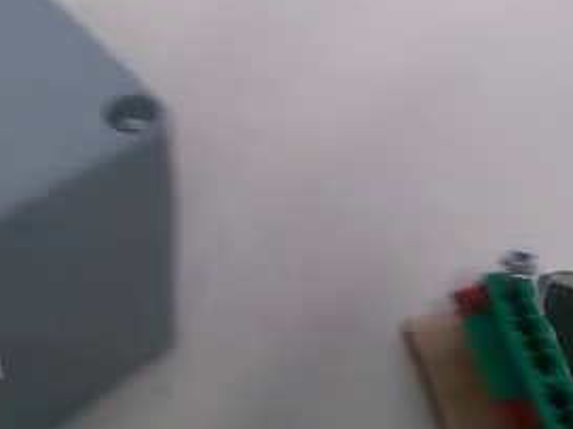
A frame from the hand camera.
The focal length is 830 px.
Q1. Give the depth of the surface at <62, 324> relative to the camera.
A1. 11.2 cm.

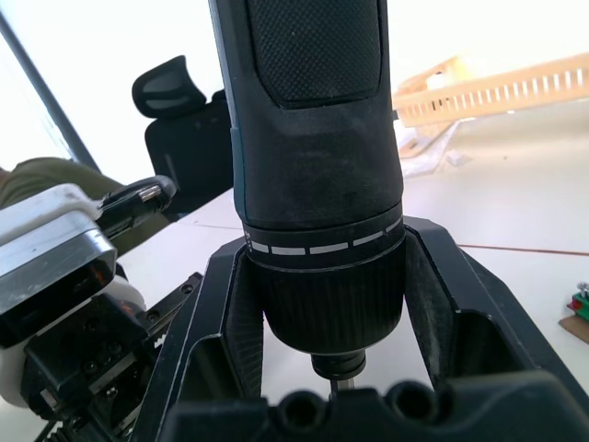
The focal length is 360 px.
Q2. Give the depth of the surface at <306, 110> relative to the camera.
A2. 6.9 cm.

